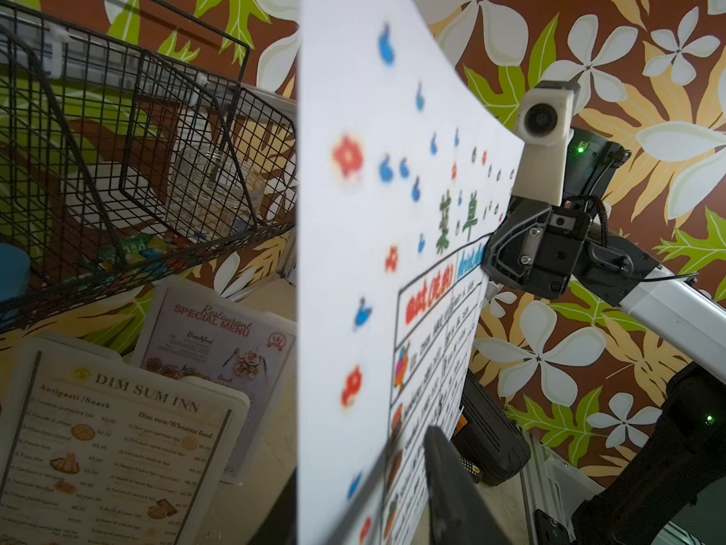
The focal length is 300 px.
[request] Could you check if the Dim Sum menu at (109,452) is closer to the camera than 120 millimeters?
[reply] No.
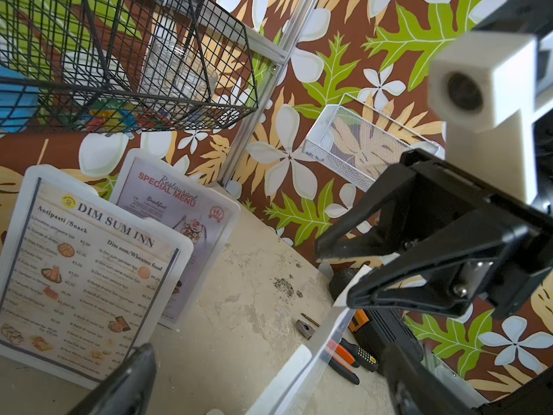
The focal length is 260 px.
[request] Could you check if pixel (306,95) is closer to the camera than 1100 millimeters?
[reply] Yes.
